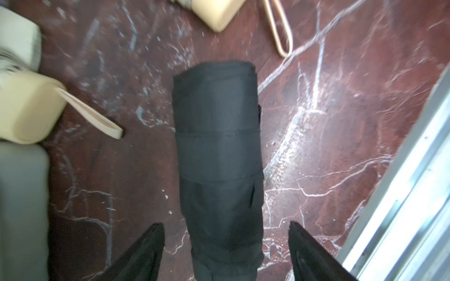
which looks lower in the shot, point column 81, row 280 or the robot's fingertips Point column 81, row 280.
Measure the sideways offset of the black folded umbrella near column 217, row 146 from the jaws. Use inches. Left: 0.2 inches.
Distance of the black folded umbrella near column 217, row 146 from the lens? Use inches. 3.7 inches.
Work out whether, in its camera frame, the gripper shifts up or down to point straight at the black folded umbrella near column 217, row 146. Up.
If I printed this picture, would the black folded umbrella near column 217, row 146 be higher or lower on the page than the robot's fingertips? Higher.
